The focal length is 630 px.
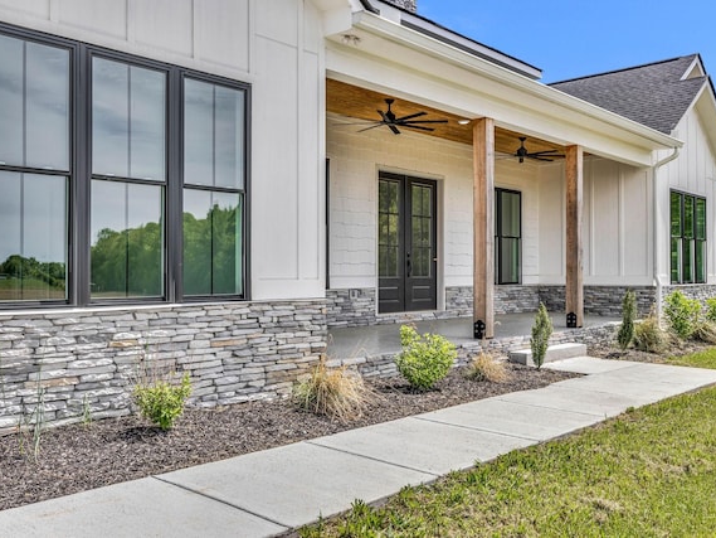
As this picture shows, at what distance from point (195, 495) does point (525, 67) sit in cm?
1101

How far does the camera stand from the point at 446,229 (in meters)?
11.4

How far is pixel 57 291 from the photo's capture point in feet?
14.9

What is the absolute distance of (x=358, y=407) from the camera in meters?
5.58

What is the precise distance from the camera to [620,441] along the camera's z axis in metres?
4.78

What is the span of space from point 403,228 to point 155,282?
20.3ft

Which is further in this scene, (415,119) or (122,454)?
(415,119)

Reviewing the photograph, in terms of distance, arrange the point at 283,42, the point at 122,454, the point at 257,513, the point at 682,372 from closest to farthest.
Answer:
1. the point at 257,513
2. the point at 122,454
3. the point at 283,42
4. the point at 682,372

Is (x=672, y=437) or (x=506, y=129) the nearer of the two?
(x=672, y=437)

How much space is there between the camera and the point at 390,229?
415 inches

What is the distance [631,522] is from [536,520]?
0.50m

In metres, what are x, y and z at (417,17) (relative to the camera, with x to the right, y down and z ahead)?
(0.95, -4.03, 10.09)

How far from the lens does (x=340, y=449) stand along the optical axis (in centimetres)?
448

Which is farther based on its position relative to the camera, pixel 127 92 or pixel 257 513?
pixel 127 92

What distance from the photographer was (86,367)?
4.60 meters

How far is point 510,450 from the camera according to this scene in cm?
450

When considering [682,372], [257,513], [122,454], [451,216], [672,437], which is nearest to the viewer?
[257,513]

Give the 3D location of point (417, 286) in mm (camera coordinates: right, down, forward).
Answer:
(1037, 309, 11051)

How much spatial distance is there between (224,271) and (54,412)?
1818 mm

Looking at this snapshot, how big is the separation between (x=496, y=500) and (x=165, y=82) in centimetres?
405

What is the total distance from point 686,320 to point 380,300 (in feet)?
18.5

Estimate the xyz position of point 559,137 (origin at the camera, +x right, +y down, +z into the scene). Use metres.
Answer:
(3.20, -2.08, 10.05)

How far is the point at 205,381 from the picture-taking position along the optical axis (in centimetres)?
535
